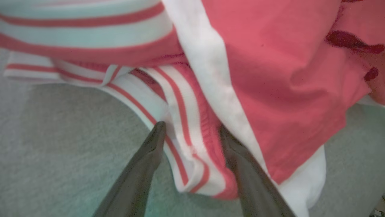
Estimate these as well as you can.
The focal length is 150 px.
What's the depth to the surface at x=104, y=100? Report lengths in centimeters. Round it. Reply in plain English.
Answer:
Relative to the camera, the surface at x=104, y=100 sits at a depth of 11cm.
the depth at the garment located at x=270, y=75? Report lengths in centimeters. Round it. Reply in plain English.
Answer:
From where the picture was taken, the garment located at x=270, y=75 is about 7cm away.
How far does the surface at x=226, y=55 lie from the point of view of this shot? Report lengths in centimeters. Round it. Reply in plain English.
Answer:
The camera is separated from the surface at x=226, y=55 by 7cm.
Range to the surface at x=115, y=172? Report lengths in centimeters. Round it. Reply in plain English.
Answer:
The surface at x=115, y=172 appears at a camera distance of 9cm.
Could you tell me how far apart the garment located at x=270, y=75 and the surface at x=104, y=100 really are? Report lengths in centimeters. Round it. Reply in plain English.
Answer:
The estimated distance from the surface at x=104, y=100 to the garment located at x=270, y=75 is 11cm.
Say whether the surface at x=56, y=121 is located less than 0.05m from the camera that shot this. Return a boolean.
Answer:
False
